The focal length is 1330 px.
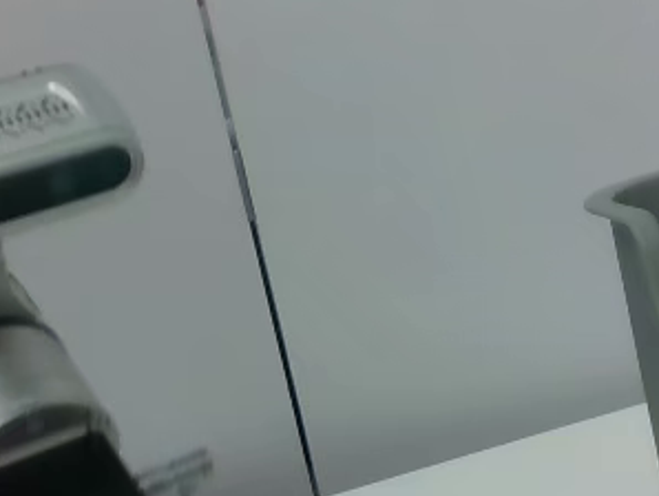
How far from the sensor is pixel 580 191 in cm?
84.9

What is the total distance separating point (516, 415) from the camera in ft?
2.837

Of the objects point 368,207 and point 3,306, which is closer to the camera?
point 3,306

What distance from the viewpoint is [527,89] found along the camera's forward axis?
0.833 metres

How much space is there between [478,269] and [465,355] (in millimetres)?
56

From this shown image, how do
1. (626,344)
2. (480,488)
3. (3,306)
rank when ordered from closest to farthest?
(3,306) → (480,488) → (626,344)

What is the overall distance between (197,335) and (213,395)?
39 mm

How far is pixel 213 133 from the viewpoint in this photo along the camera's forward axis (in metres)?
0.797

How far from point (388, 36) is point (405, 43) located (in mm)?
12

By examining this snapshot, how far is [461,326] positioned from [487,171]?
0.099 m

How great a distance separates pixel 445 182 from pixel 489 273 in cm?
6.5

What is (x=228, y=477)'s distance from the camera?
2.715ft

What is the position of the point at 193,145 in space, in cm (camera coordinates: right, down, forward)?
(-8.0, -6.1, 79.5)

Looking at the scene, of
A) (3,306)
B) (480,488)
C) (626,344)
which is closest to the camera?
(3,306)

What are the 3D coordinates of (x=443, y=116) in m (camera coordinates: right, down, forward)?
(0.069, -0.080, 0.826)

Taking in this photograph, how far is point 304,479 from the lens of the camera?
845mm

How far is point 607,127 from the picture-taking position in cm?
84.5

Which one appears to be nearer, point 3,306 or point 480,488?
point 3,306

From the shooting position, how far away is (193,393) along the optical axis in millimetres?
814

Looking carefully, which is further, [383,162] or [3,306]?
[383,162]

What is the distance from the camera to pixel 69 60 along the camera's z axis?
77.2 centimetres

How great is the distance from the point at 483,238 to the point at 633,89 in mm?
129

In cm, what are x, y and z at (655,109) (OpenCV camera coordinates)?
(20.3, -8.6, 84.9)
